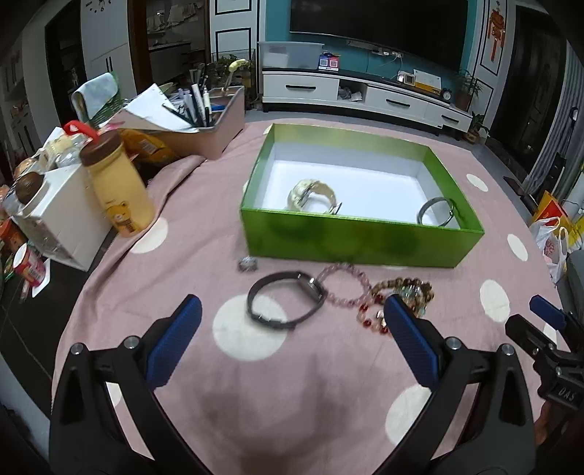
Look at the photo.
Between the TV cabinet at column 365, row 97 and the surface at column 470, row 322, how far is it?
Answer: The direct distance between the surface at column 470, row 322 and the TV cabinet at column 365, row 97 works out to 184.7 centimetres.
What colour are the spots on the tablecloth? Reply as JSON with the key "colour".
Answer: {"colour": "white"}
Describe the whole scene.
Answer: A table with a pink, white-spotted cloth holds an open green container and several pieces of jewellery, with black gripper fingers reaching in from the bottom and right. On the left are a yellow container and a box of assorted items. A cabinet with a large dark screen above it stands in the background.
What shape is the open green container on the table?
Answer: Rectangular
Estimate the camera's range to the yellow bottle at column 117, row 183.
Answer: The distance between the lens and the yellow bottle at column 117, row 183 is 20.8 centimetres.
